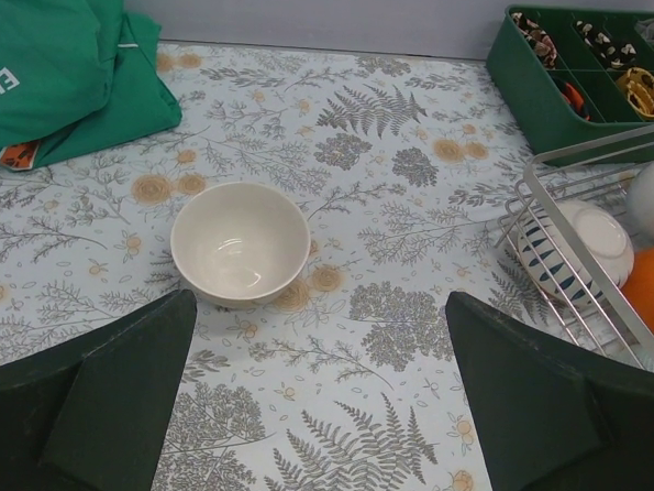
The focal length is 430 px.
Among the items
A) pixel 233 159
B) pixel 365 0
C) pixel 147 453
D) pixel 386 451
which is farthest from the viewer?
pixel 365 0

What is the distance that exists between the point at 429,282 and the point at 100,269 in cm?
31.8

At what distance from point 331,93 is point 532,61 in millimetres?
260

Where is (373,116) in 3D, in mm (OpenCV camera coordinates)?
(60, -167, 560)

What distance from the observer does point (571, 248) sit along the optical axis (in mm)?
403

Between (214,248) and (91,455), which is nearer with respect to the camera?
(91,455)

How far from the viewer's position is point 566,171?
56.9 cm

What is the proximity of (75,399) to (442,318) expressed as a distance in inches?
15.13

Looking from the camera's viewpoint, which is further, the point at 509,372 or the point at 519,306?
the point at 519,306

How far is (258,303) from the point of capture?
13.91 inches

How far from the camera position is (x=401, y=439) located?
361 mm

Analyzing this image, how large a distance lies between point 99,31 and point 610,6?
70.4 centimetres

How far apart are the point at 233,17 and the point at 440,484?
0.588 meters

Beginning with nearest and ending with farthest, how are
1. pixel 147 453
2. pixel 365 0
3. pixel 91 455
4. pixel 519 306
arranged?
pixel 91 455 → pixel 147 453 → pixel 519 306 → pixel 365 0

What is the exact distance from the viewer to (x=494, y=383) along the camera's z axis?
0.110 metres

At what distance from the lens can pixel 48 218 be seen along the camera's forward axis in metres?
0.411

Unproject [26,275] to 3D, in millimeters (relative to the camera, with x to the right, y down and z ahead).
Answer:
(-268, 27, 378)

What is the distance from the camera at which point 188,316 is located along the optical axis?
14.4 centimetres

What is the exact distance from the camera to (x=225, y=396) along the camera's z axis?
35.5cm

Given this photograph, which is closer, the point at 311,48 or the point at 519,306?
the point at 519,306

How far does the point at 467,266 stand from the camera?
1.519 ft

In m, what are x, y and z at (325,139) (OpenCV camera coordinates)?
(-0.001, -0.128, 0.524)

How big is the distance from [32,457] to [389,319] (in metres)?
0.367
